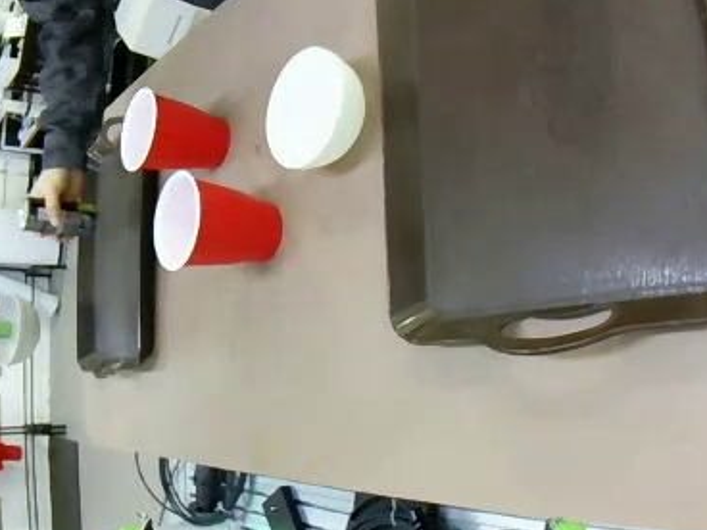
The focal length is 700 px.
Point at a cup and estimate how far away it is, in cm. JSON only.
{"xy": [206, 225], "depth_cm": 64.0}
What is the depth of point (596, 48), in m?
0.42
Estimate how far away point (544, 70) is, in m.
0.45
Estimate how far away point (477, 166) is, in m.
0.50
